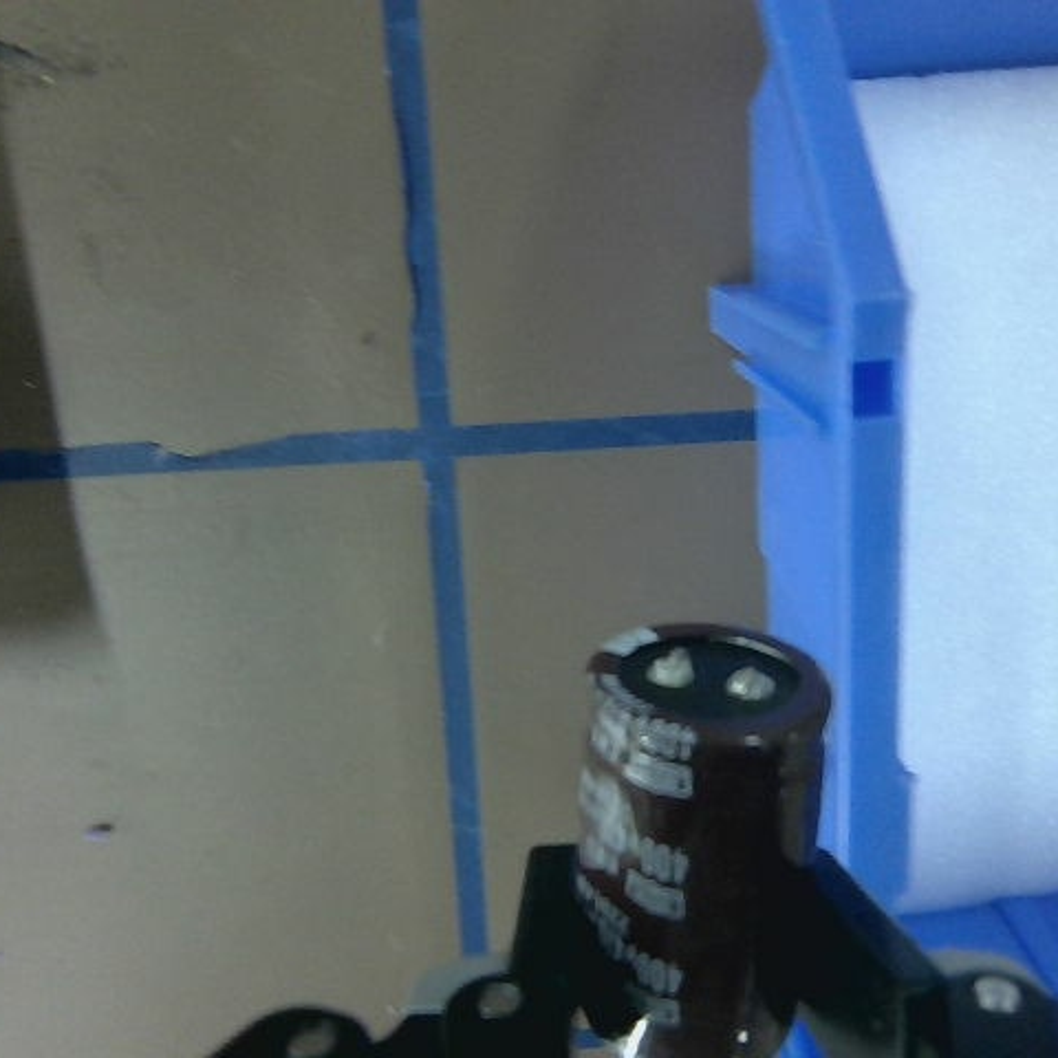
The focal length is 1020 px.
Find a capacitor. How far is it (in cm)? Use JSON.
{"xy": [704, 748], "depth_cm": 11.6}
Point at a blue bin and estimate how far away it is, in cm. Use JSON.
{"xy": [787, 331], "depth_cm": 24.2}
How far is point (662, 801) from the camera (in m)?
0.119
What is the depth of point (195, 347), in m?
0.303
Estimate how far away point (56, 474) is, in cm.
30.9
